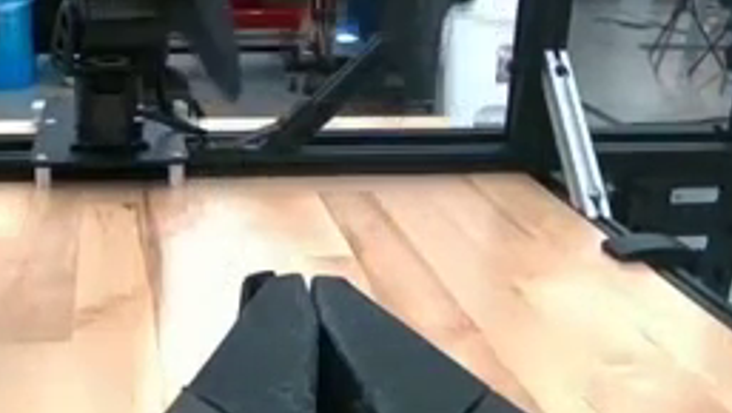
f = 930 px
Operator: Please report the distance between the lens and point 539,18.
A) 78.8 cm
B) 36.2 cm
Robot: A
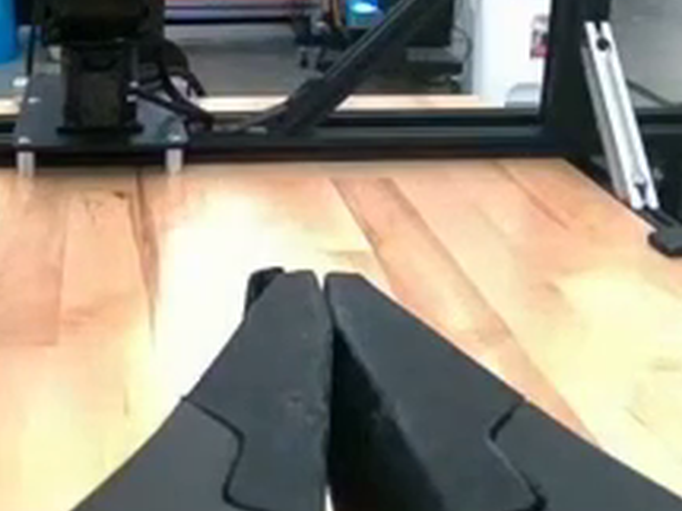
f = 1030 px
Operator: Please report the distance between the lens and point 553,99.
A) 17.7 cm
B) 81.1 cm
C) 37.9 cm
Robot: B
